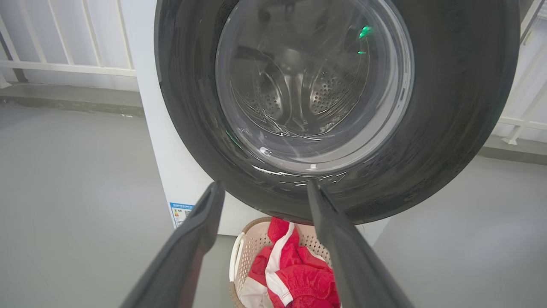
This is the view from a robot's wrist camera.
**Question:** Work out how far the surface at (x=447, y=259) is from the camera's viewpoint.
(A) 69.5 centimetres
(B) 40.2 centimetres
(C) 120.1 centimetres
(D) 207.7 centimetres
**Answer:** (A) 69.5 centimetres

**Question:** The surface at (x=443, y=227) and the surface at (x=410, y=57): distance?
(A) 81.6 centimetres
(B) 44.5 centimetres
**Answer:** (A) 81.6 centimetres

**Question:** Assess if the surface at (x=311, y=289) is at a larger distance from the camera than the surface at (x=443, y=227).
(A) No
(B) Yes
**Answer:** (A) No

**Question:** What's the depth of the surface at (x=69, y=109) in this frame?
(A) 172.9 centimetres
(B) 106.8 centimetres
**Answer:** (B) 106.8 centimetres

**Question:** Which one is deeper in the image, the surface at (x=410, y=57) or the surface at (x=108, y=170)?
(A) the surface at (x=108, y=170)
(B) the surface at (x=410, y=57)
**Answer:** (A) the surface at (x=108, y=170)

